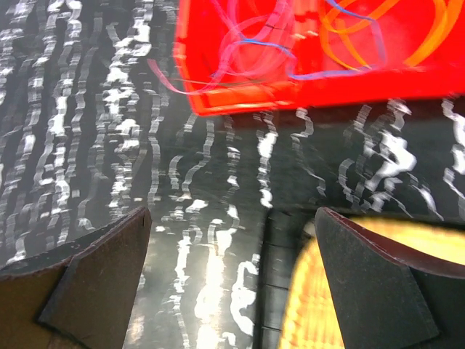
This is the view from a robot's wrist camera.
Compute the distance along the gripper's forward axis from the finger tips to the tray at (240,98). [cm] 16 cm.
